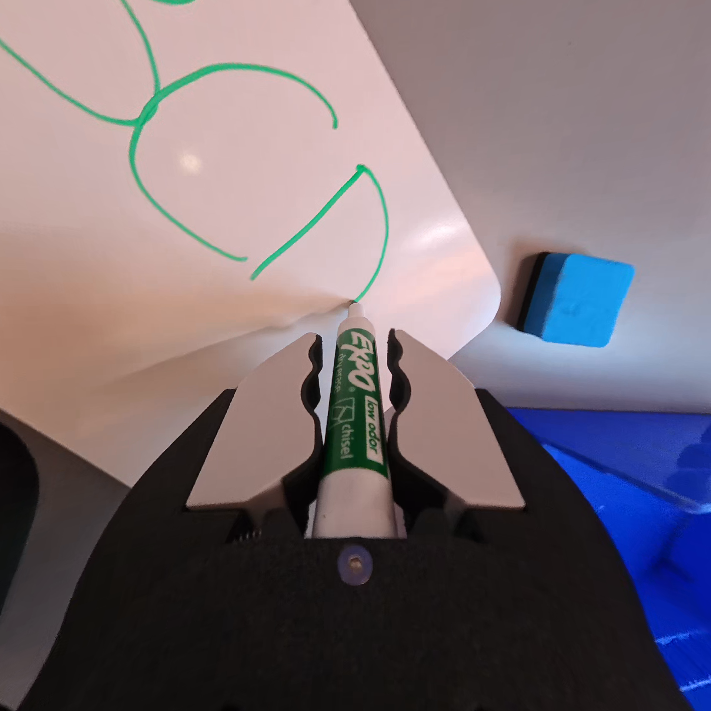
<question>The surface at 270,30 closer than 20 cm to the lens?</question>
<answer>Yes.</answer>
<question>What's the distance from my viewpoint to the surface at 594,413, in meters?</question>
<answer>0.218 m.</answer>
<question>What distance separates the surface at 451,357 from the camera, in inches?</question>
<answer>7.2 in.</answer>
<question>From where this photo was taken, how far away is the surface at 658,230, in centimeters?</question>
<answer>18.9 cm.</answer>
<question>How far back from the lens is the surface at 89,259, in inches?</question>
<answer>5.0 in.</answer>
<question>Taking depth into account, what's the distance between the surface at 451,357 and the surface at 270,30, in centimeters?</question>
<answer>17.2 cm.</answer>
